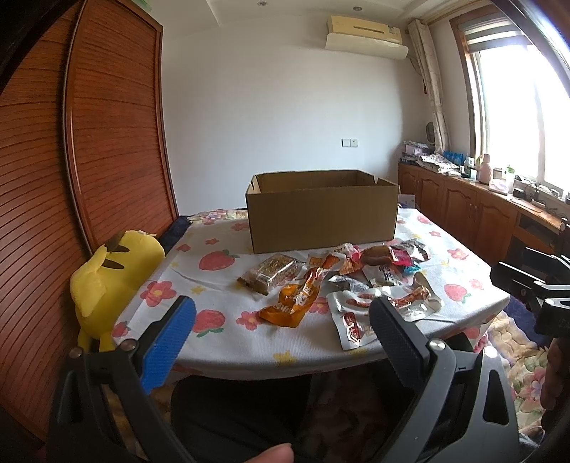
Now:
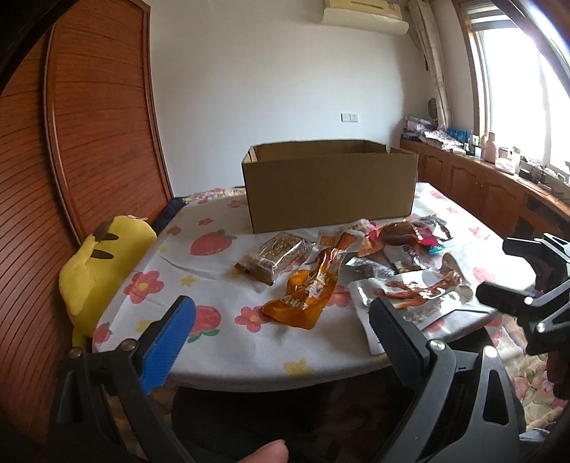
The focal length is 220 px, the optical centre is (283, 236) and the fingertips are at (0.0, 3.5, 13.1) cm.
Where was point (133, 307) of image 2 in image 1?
[148, 310]
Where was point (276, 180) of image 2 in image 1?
[275, 210]
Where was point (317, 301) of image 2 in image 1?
[302, 308]
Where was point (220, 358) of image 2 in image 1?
[223, 349]
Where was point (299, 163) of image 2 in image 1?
[294, 196]
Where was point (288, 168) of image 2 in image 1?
[285, 200]
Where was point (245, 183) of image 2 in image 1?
[248, 209]
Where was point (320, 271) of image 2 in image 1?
[306, 285]
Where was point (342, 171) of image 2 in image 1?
[331, 202]
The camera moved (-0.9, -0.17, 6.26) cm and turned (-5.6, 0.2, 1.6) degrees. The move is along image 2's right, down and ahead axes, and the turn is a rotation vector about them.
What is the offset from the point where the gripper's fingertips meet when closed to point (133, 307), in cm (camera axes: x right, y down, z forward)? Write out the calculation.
In image 1: (148, 310)
Lens distortion: too large to triangulate
Depth by eye ≈ 22.5 cm
Right of the camera ≈ -19.6 cm
Down from the camera ≈ 9.2 cm
Offset = (right, down, depth) − fingertips = (-19.6, 9.2, 22.5) − (0.0, 3.5, 13.1) = (-19.6, 5.7, 9.4) cm
Between the fingers? no
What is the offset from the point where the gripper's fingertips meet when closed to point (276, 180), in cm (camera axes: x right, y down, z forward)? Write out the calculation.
In image 1: (275, 210)
Lens distortion: small
Without the rotation = (275, 210) rotated by (5.6, -0.2, -1.6) degrees = (273, 188)
Shift in y = 188 − 180 = 8 px, too small to triangulate
Depth by eye ≈ 33.5 cm
Right of the camera ≈ -1.0 cm
Down from the camera ≈ -8.7 cm
Offset = (right, down, depth) − fingertips = (-1.0, -8.7, 33.5) − (0.0, 3.5, 13.1) = (-1.0, -12.2, 20.4) cm
Between the fingers? no
